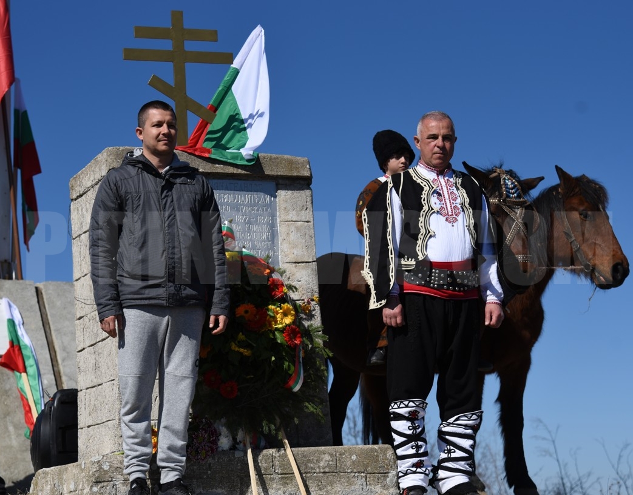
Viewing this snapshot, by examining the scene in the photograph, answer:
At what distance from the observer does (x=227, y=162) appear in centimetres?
655

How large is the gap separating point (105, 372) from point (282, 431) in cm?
123

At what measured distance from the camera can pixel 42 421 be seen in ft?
21.9

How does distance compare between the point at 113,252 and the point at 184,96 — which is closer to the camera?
the point at 113,252

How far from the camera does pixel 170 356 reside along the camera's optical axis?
200 inches

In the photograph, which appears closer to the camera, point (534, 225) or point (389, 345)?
point (389, 345)

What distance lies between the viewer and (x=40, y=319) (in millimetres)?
13477

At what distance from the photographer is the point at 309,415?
6.28 metres

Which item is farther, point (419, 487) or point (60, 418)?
point (60, 418)

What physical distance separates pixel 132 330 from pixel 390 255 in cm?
151

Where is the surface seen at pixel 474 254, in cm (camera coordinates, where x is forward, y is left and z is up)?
(547, -92, -4)

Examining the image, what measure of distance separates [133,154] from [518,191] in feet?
10.0

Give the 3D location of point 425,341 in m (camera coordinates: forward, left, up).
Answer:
(5.22, -0.61, -0.52)

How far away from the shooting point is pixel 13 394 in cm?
1216

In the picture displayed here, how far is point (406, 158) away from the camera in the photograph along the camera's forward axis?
23.8 ft

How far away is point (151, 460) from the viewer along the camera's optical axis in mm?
5289

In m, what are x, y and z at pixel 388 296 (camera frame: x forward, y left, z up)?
(5.30, -0.41, -0.28)

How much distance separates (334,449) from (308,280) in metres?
1.28

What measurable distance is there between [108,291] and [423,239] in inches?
69.9

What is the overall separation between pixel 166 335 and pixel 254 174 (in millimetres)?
1890

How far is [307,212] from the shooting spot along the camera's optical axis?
6.71m
